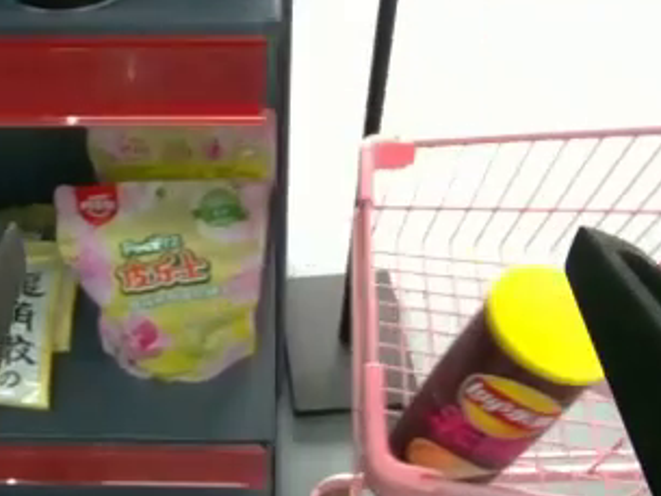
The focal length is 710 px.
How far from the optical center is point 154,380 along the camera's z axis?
0.665 meters

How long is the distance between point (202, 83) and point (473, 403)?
0.712ft

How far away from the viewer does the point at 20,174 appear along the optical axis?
75.4 cm

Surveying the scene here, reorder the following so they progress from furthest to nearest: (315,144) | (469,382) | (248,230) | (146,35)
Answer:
1. (315,144)
2. (248,230)
3. (469,382)
4. (146,35)

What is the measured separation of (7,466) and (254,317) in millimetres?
267

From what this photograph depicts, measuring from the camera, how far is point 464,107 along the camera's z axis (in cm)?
197.5

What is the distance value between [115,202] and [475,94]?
1.587m

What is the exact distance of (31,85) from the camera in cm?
31.6

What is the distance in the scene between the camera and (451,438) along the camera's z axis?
413mm

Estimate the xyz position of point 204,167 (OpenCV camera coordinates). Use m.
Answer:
(-0.117, -0.074, 0.653)

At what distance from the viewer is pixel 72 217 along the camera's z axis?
0.569 metres

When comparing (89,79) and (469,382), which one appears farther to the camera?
(469,382)

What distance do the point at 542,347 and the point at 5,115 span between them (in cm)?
27.5

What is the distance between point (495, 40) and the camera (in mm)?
2160

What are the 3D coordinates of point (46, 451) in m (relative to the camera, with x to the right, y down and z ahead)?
(-0.258, 0.186, 0.618)

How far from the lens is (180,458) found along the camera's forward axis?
2.071 ft

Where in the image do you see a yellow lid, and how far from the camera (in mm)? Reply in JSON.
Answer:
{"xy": [545, 323], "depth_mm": 359}

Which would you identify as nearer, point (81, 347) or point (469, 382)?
point (469, 382)
